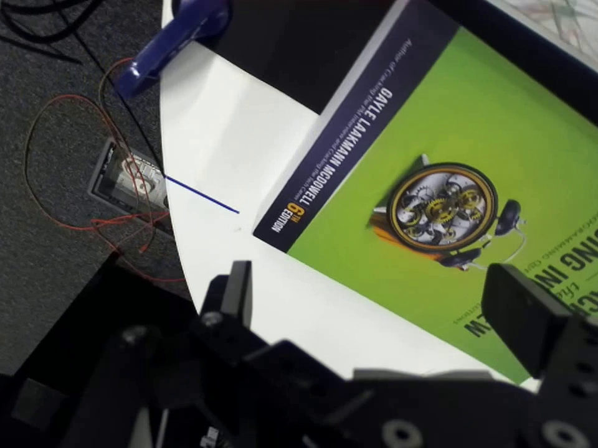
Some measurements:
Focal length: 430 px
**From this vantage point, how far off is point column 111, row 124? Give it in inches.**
I'd estimate 43.5 inches.

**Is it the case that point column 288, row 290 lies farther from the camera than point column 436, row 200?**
Yep.

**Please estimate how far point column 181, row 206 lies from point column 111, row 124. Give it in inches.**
Around 35.0 inches.

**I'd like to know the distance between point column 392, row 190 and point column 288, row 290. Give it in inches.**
I'd say 6.1 inches.

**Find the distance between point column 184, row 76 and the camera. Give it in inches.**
It's roughly 11.5 inches from the lens.

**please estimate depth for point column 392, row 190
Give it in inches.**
I'd say 10.7 inches.

